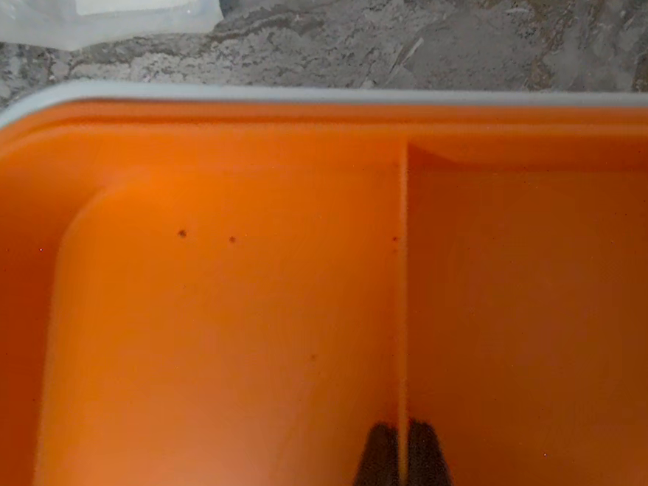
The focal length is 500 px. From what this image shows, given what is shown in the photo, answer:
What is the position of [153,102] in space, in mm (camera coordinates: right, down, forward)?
(-30, -24, 94)

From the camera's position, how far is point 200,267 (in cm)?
11.9

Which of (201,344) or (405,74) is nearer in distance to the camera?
(201,344)

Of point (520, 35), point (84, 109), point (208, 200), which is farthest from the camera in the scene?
point (520, 35)

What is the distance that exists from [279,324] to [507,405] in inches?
2.16

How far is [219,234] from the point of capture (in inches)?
4.60

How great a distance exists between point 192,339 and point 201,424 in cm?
1.8

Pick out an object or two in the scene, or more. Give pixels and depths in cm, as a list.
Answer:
- orange tray (223,391): 12.1 cm

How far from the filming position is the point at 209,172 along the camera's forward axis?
4.52 inches

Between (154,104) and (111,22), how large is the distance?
15.1cm

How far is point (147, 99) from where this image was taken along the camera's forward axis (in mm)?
94

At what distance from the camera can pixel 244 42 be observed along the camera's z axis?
212mm

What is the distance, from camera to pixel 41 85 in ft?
0.737

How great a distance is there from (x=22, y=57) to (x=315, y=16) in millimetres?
122

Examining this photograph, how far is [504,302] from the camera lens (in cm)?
11.1

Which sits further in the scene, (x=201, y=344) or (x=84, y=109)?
(x=201, y=344)

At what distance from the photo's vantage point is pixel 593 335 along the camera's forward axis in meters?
0.108

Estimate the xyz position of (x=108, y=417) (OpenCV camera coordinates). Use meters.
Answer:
(-0.046, 0.034, 0.126)
